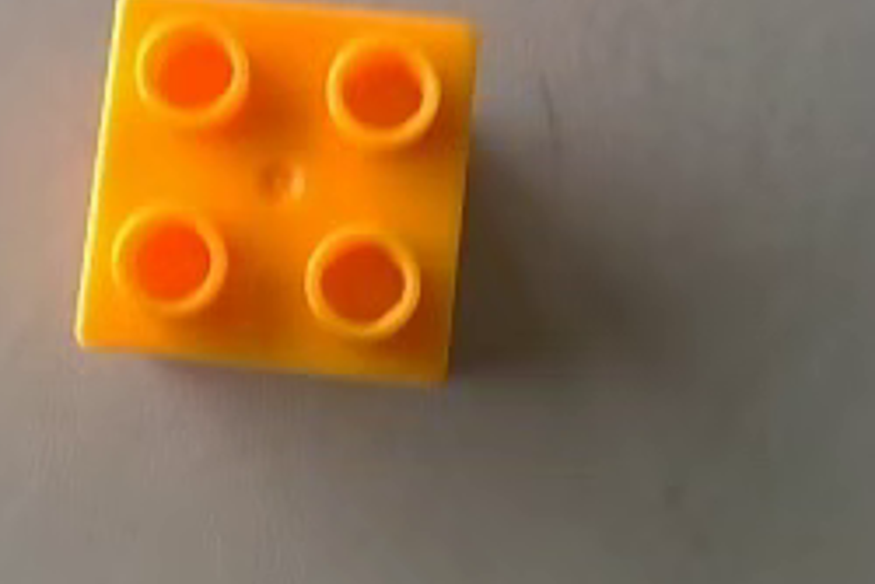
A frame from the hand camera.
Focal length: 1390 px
### How wide must the gripper open to fit around the yellow-orange cube at [281, 138]? Report lengths in inches. A rough figure will do. Just the number.
1

